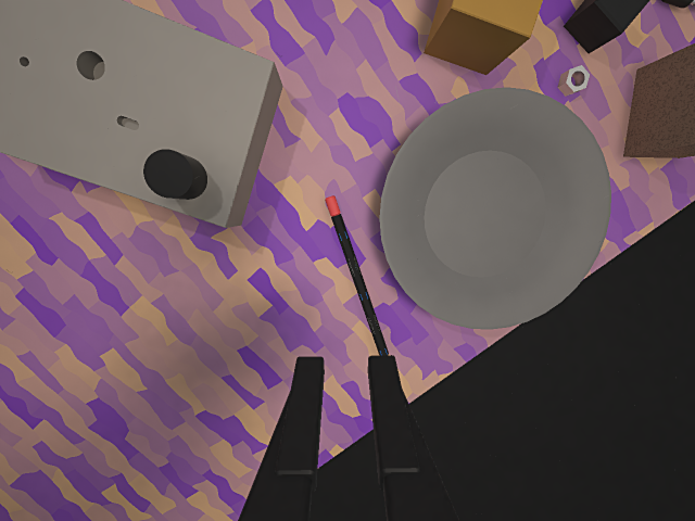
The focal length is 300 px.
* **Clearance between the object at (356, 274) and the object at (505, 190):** 0.025 m
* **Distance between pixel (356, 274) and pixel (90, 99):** 0.197 m
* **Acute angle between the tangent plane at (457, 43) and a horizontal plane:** 90°
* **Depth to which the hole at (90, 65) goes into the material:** 0.012 m
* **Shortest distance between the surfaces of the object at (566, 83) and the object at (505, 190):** 0.023 m
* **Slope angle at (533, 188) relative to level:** 0°
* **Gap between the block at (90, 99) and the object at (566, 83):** 0.204 m
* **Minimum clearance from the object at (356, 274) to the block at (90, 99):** 0.053 m
